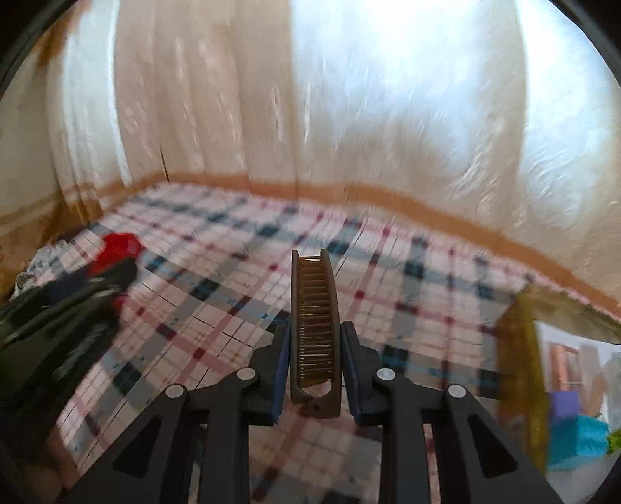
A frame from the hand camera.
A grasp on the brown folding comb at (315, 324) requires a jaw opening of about 23 millimetres.
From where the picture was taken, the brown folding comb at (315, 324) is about 118 millimetres away.
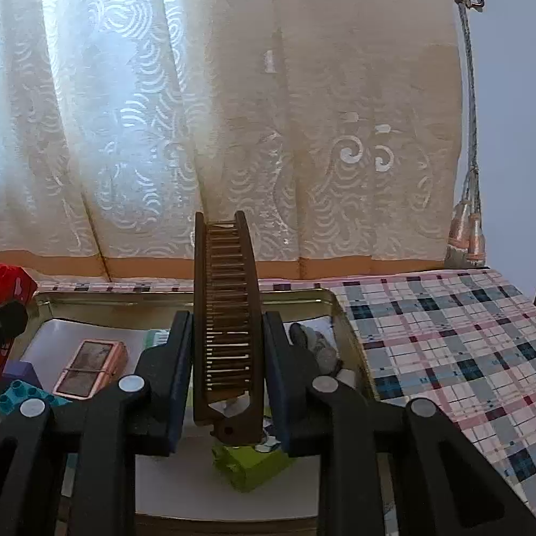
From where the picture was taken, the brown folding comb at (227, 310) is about 117 millimetres away.
